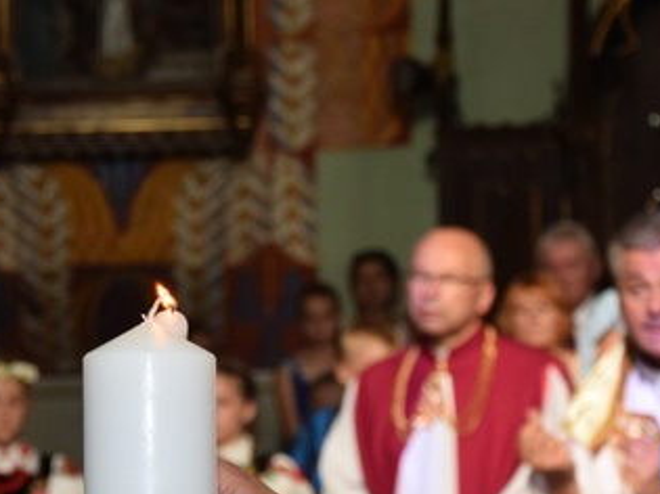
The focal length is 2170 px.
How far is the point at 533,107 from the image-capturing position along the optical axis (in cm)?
1151

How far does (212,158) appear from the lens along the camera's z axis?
1164 cm

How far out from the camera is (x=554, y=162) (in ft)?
37.1

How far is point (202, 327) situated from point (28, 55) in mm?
1963

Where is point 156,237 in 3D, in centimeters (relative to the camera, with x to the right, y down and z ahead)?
(-93, -5, 1161)

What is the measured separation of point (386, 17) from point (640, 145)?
153cm

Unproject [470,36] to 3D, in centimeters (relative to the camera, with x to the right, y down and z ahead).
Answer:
(74, -111, 1160)

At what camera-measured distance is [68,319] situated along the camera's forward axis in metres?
11.6

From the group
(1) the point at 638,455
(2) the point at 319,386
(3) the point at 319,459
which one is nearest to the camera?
(1) the point at 638,455

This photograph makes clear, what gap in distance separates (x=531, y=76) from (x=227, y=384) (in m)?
4.88

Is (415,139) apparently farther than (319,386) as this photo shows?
Yes

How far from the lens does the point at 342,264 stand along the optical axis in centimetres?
1160

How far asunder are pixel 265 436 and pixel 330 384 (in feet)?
6.22

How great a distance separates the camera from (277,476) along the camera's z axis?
6.89 meters

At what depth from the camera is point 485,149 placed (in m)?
11.4

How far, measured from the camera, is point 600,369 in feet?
18.8

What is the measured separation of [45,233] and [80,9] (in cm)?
121

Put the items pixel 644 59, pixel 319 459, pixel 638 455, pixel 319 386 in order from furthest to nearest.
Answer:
pixel 644 59, pixel 319 386, pixel 319 459, pixel 638 455

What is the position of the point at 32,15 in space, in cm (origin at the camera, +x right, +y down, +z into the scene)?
(-158, -123, 1151)

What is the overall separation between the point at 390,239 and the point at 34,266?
1.91 m

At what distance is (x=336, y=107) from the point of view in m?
11.7

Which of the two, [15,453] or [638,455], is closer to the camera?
[638,455]

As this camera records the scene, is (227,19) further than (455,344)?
Yes
